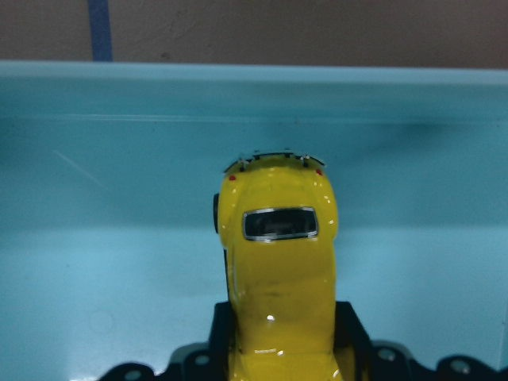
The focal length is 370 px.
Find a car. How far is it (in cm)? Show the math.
Position in the image: (275, 216)
Opposite edges: (226, 267), (335, 265)
Size in the image = sqrt((335 - 226)^2 + (267 - 265)^2) = 109 px
True size ≈ 4.1 cm
Depth = focal length * true size / size in the image = 370 * 4.1 / 109 = 13.9 cm
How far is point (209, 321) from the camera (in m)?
0.213
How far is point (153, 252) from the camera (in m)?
0.204
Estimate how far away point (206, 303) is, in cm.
21.1
